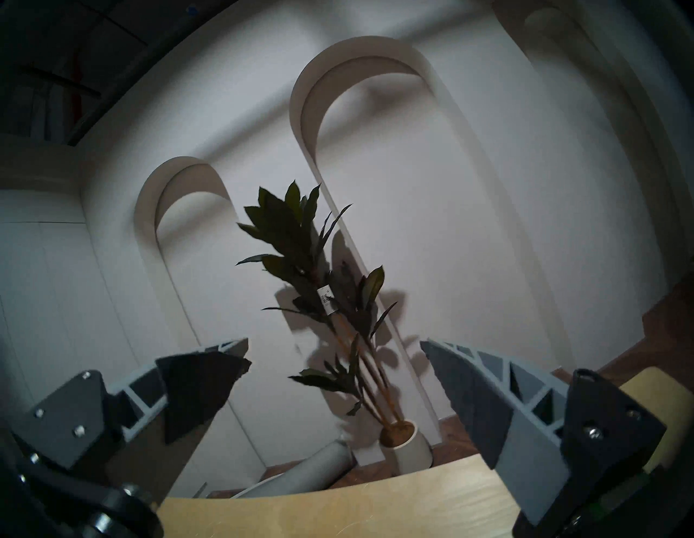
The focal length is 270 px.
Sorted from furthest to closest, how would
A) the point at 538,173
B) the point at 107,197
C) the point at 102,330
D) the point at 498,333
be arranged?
the point at 107,197 > the point at 102,330 > the point at 498,333 > the point at 538,173

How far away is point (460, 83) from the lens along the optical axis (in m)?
1.184

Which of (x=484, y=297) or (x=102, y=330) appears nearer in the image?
(x=484, y=297)

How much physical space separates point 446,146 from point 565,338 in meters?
1.194

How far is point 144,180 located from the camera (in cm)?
158.9

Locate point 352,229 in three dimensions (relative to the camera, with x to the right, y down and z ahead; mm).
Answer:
(67, -222, 1539)

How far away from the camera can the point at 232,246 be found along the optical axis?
65.96 inches

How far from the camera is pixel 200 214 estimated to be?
1717 millimetres

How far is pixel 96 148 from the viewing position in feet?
5.533

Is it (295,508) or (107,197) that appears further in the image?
(107,197)

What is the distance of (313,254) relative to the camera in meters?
1.293

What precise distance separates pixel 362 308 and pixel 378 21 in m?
1.552

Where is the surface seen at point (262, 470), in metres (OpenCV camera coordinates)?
(-0.581, 1.498, 1.743)

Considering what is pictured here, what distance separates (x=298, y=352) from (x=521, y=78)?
77.47 inches

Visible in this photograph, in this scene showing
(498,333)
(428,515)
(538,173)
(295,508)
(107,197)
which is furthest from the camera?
(107,197)

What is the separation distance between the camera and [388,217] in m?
1.491

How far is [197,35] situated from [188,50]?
4.85 inches

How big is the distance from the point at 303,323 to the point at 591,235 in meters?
1.545

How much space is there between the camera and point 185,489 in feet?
4.945

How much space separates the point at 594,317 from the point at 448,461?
102.8 cm

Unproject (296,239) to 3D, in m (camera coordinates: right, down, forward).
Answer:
(-0.193, -0.122, 1.134)

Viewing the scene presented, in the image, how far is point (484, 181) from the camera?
1.336m

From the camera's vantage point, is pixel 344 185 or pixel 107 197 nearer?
pixel 344 185
